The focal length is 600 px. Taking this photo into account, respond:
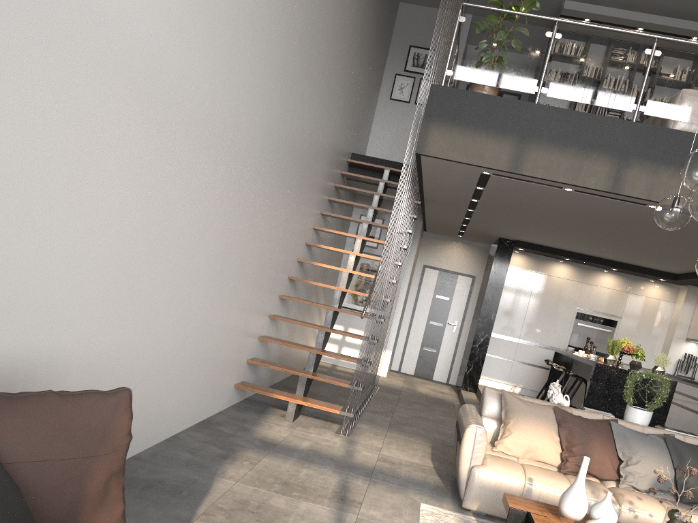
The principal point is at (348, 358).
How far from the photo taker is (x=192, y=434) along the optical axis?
15.1ft

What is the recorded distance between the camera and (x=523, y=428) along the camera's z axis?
4.60 metres

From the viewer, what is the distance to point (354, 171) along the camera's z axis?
8.66 metres

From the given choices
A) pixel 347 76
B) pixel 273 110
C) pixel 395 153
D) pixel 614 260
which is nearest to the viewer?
pixel 273 110

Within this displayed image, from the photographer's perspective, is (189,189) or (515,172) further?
(515,172)

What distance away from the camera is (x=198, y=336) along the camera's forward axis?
14.7 ft

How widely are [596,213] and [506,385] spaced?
4.41m

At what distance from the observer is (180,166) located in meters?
3.55

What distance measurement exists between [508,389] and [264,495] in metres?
7.10

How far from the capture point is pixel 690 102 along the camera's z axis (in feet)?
16.5

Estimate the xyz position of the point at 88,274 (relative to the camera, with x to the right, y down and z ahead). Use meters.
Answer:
(-1.26, -0.41, 2.89)

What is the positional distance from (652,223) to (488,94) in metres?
2.19

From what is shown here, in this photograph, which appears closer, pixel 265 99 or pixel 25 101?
pixel 25 101

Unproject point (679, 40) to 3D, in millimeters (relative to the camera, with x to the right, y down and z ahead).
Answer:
(2753, -2653, 4973)

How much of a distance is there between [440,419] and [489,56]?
161 inches

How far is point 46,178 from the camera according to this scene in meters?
2.43

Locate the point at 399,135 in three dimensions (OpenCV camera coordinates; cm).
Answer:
(83, -365, 975)

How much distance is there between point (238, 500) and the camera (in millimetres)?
3535

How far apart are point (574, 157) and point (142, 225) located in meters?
3.70

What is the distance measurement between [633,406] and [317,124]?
4.25 metres

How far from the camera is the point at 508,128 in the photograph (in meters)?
5.15

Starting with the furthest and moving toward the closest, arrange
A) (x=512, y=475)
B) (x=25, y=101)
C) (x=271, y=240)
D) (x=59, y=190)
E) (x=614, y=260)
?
(x=614, y=260) > (x=271, y=240) > (x=512, y=475) > (x=59, y=190) > (x=25, y=101)

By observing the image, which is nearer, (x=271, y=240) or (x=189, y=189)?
(x=189, y=189)
